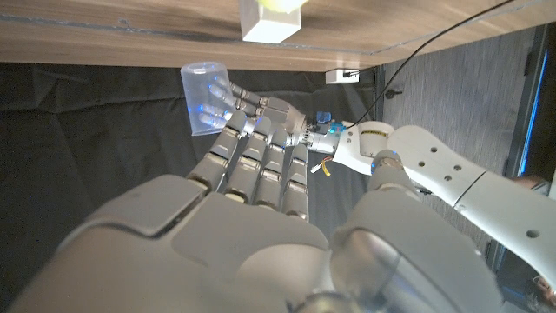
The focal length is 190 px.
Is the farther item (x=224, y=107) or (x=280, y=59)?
(x=280, y=59)

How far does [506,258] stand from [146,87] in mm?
2410

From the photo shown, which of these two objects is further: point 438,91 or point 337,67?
point 438,91

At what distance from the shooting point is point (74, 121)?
1.616 ft

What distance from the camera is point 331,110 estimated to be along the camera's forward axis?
0.928 m

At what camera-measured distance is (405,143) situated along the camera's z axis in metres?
0.290

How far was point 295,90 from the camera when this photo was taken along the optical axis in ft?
2.677

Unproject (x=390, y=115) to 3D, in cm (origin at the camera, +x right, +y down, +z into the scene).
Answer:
(116.7, -47.6, 206.5)

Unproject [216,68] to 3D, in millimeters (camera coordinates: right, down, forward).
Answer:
(-101, -137, 301)

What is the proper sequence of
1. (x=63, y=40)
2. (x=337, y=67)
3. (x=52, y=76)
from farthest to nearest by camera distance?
(x=337, y=67) > (x=52, y=76) > (x=63, y=40)

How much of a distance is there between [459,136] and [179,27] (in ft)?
6.972

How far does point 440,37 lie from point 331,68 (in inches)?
14.74

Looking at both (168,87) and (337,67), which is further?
(337,67)

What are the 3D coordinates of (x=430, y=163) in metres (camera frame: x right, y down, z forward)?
(0.205, 0.001, 0.266)

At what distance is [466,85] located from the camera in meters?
1.541

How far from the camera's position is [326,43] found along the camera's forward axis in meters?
0.470

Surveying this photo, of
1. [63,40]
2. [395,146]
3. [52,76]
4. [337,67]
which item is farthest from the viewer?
[337,67]

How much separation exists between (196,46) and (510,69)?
6.661ft

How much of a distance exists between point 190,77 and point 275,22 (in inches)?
6.53

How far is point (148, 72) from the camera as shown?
0.542 m

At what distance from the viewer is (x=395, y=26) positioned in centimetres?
40.6

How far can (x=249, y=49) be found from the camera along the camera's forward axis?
471 mm

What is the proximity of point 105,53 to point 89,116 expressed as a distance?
18.5cm
